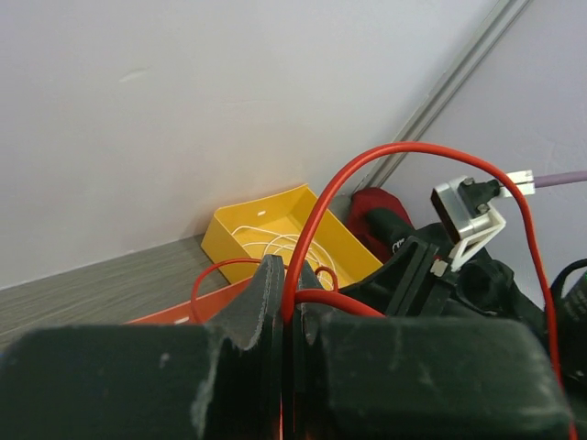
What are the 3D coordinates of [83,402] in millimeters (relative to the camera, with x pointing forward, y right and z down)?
(29, -17, 15)

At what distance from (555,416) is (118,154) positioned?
1.024 ft

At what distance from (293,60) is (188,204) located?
0.187 meters

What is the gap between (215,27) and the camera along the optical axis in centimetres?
25.8

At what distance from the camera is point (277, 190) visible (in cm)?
51.3

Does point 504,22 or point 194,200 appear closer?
point 194,200

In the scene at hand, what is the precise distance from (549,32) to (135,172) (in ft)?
1.919

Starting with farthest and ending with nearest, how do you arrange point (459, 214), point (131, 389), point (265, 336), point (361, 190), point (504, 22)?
point (361, 190) > point (504, 22) > point (459, 214) > point (265, 336) > point (131, 389)

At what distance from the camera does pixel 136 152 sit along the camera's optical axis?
297 mm

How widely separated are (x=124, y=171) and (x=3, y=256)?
115mm

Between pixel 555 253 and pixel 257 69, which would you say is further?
pixel 555 253

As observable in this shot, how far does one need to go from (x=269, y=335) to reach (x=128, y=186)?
29.1cm

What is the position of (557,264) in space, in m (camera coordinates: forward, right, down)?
(0.554, 0.409, 0.066)

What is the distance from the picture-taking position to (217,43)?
270 mm

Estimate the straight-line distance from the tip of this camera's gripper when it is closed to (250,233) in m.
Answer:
0.353

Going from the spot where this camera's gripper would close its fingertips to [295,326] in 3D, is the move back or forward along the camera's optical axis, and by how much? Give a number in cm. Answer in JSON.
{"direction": "back", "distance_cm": 7.1}

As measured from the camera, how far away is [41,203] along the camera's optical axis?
273 millimetres

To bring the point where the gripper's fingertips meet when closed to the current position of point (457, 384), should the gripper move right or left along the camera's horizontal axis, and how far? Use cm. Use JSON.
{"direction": "right", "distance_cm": 1.7}

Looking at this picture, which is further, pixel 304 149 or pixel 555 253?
pixel 555 253

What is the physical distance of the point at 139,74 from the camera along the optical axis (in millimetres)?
248

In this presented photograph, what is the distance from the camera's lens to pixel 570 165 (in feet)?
1.713

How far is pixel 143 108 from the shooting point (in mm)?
270

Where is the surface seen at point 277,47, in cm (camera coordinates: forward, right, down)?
(31.1, -1.5, -15.2)

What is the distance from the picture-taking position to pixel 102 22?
0.209 metres

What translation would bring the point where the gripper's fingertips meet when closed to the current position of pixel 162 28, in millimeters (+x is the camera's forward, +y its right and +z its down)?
(85, -83, -145)

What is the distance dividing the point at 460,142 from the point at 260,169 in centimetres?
37.4

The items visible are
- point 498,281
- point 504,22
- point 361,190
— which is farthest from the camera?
point 361,190
